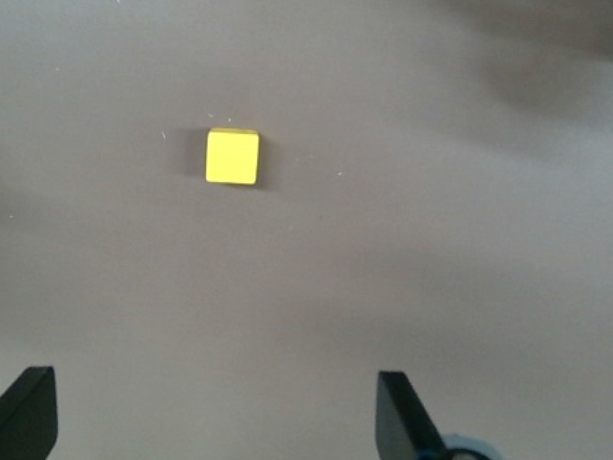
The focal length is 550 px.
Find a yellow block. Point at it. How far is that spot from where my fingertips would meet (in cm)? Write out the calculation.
Where the fingertips would meet: pixel (221, 384), depth ≈ 16.4 cm
Yellow block: pixel (230, 155), depth ≈ 53.6 cm
Forward = object depth − fingertip depth = 53.6 − 16.4 = 37.2 cm
Right of the fingertips ≈ -1.5 cm
Down from the fingertips ≈ -8.9 cm
Distance = √(forward² + right² + down²) = √(37.2² + (-1.5)² + (-8.9)²) = 38.3 cm
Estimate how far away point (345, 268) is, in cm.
61.1
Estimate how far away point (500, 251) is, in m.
0.606
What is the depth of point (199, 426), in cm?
65.2
